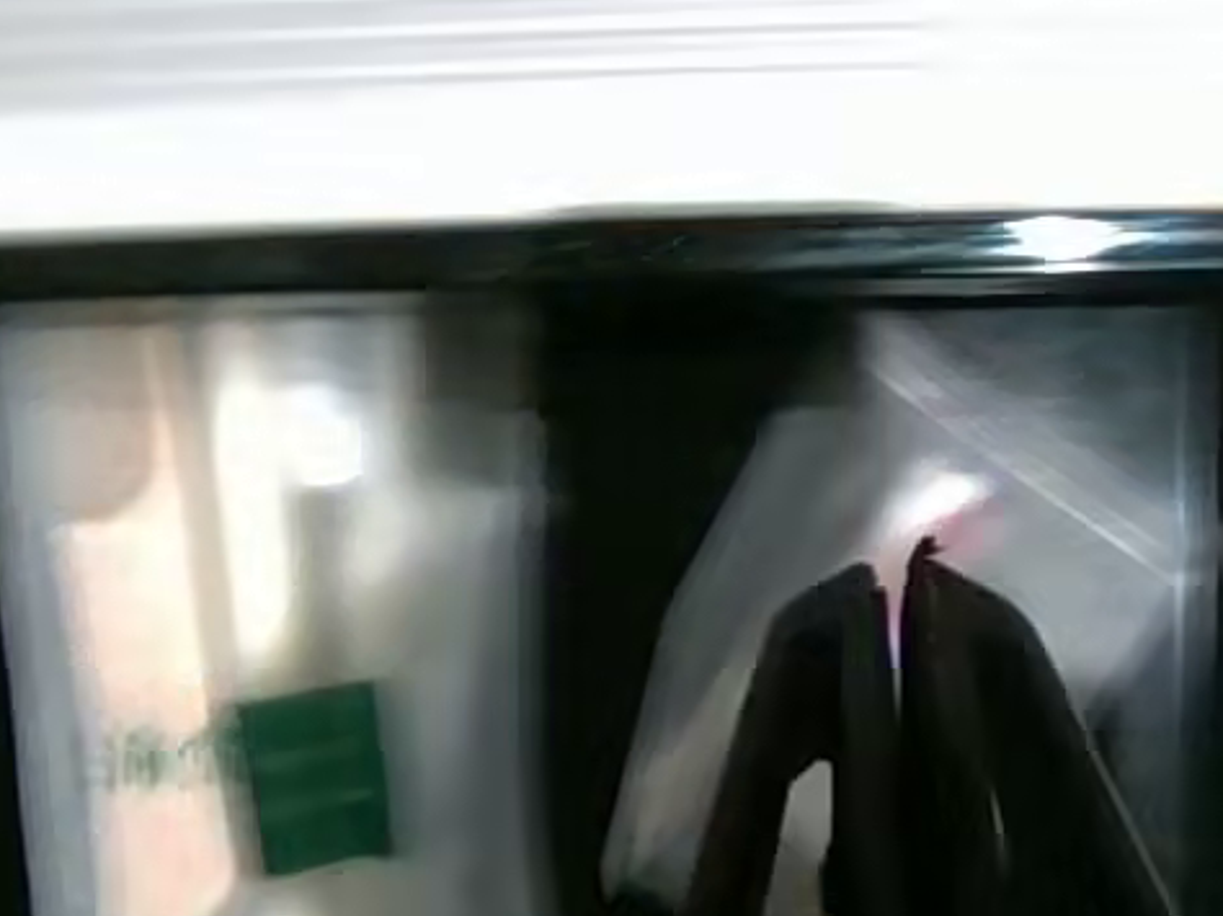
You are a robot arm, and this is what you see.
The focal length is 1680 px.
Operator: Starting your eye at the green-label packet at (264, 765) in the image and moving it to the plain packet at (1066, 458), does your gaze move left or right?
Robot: right
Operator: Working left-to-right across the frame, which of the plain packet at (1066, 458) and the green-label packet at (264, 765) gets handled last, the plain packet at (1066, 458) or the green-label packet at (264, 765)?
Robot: the plain packet
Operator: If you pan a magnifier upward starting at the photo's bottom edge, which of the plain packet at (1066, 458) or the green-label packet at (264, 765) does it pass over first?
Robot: the green-label packet
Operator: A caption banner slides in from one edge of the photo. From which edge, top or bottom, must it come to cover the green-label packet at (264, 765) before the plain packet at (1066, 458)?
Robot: bottom
